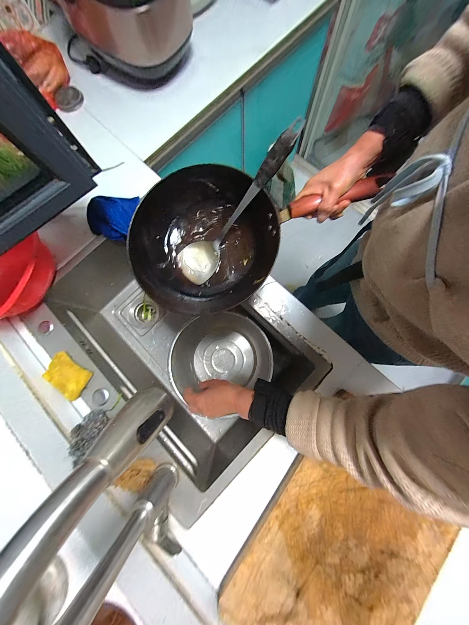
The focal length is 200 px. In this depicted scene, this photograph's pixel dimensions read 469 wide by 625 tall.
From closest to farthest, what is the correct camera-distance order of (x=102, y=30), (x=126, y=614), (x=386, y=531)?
(x=126, y=614), (x=386, y=531), (x=102, y=30)

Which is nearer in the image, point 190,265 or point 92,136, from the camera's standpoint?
point 190,265

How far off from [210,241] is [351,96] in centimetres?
158.2

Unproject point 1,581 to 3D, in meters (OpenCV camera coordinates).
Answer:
(-0.119, 0.138, 0.104)

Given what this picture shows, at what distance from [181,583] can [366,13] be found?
6.320 ft

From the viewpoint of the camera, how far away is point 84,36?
0.59m

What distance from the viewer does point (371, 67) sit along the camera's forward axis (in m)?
1.11

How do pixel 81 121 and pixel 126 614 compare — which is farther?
pixel 81 121

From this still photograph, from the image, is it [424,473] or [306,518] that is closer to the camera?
[424,473]

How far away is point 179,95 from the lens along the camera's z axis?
2.182 ft

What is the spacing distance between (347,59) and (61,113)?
1.28 meters

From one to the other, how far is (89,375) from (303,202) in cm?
57.8

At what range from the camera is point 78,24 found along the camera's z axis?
56.6 centimetres

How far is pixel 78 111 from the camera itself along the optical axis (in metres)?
0.61

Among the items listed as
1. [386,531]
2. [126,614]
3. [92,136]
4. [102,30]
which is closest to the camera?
[126,614]

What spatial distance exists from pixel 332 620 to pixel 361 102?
2.18 m

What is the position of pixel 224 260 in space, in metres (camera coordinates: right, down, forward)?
(-0.023, -0.123, 0.476)

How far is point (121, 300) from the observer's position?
28.39 inches

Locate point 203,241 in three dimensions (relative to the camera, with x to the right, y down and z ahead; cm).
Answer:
(-7.4, -16.7, 47.6)

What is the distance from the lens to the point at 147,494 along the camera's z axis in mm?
347

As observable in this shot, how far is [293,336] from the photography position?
46.9cm

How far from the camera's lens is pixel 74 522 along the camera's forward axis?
0.13 metres

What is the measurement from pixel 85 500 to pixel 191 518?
0.40 m
